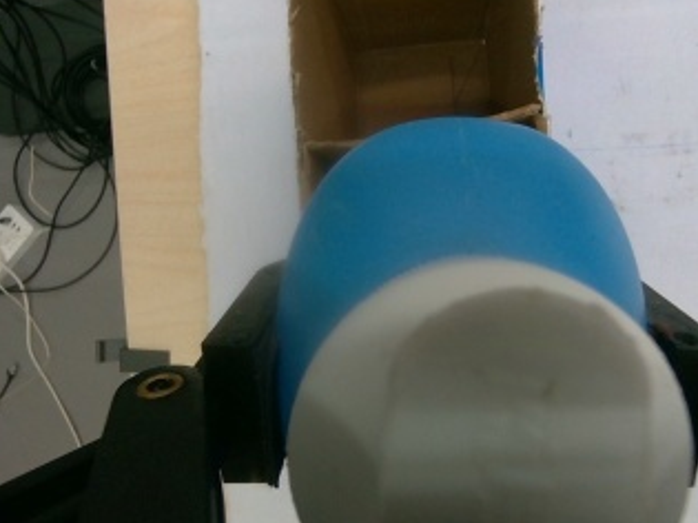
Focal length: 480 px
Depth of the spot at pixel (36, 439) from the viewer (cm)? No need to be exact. ~125 cm.
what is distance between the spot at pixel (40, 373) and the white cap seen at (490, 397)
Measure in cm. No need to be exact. ~142 cm.
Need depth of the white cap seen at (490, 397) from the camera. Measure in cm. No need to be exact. ~5 cm.
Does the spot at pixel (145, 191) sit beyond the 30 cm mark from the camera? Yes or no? Yes.
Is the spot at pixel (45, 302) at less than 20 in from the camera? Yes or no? No.
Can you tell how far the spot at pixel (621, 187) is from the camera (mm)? ~323 mm.
